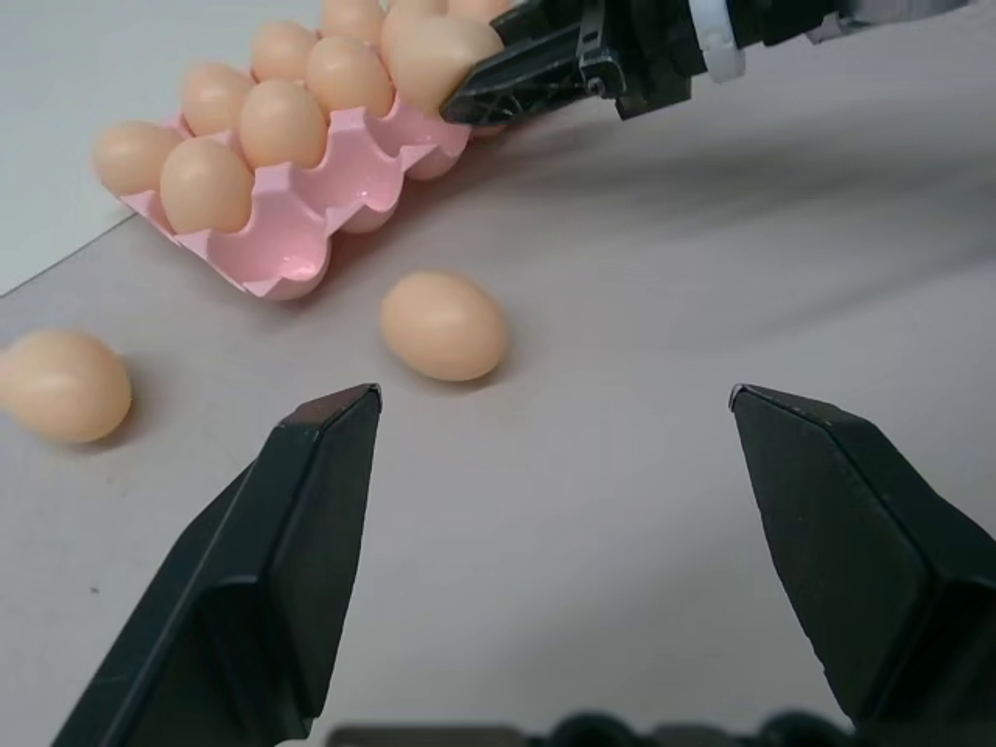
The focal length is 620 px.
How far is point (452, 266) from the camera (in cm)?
27.2
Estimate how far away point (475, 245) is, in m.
0.28
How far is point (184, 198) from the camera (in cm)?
25.6
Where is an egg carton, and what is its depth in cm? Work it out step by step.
Pixel: (274, 260)
Edges: (197, 253), (465, 144)
Size in the image = sqrt((465 - 197)^2 + (253 - 144)^2) = 289 px
Actual size ≈ 12.8 cm
Depth = focal length * actual size / size in the image = 620 * 12.8 / 289 = 27.5 cm
